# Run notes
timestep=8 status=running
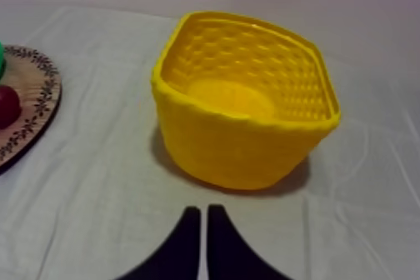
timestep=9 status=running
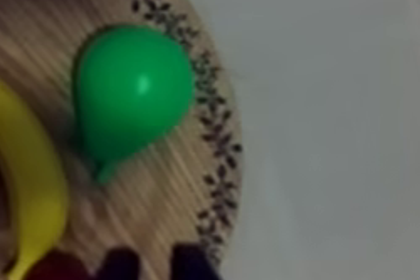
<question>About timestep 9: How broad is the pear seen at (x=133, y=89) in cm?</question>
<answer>7.5</answer>
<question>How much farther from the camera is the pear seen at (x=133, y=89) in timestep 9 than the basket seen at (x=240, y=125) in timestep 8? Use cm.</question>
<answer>8.9</answer>
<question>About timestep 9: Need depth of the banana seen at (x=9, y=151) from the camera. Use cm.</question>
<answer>33.9</answer>
